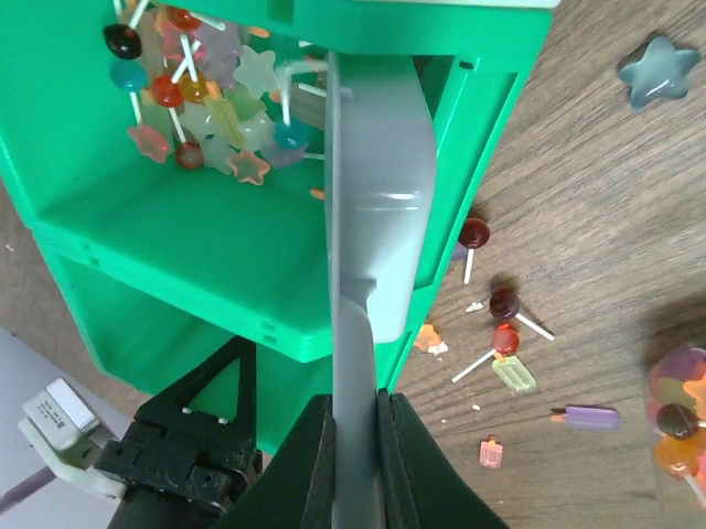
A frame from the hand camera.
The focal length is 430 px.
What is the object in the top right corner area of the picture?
A blue-grey star-shaped piece
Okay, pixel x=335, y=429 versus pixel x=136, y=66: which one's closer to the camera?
pixel x=335, y=429
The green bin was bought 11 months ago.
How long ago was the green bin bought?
11 months ago
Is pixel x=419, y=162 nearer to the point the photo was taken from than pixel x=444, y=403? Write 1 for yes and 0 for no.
1
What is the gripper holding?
It is holding a grey scoop by its handle.
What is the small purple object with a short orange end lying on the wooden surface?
It looks like a toy popsicle.
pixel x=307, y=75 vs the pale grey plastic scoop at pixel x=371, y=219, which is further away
pixel x=307, y=75
